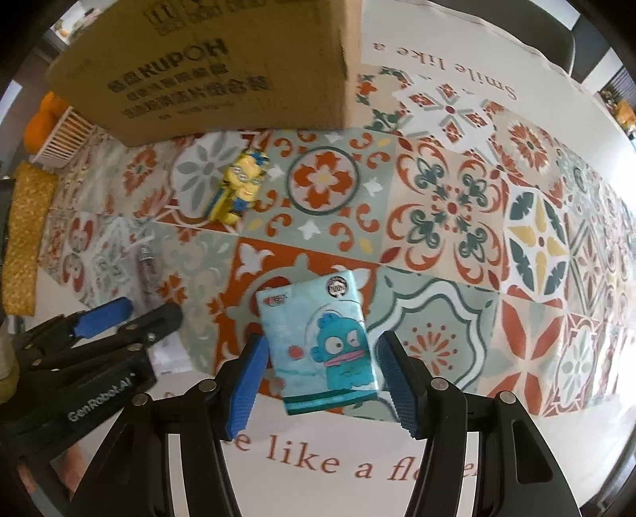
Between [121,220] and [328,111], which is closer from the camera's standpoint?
[328,111]

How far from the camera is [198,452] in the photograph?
0.045 meters

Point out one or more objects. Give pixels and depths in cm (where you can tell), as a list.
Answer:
- light blue tissue pack (318, 338): 12.0 cm
- large cardboard box (219, 68)
- yellow woven mat (28, 235)

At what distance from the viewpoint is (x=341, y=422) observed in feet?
0.463

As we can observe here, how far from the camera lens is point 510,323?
137mm

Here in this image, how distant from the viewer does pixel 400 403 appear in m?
0.073

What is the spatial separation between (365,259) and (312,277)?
3.5 centimetres

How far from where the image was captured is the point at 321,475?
13.7 centimetres

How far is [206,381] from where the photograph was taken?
0.075m

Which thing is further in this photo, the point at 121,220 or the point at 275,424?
the point at 121,220

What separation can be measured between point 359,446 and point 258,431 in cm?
7.2

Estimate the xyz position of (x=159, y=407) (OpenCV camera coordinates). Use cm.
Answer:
(-5.7, 4.7, 6.3)

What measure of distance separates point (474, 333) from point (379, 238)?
0.092 meters

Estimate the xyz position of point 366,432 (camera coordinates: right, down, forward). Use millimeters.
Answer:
(30, 107, 139)

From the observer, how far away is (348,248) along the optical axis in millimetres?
152

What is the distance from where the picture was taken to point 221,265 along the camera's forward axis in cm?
15.8

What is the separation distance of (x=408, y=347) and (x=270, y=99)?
182 mm

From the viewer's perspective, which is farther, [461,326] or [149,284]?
[149,284]
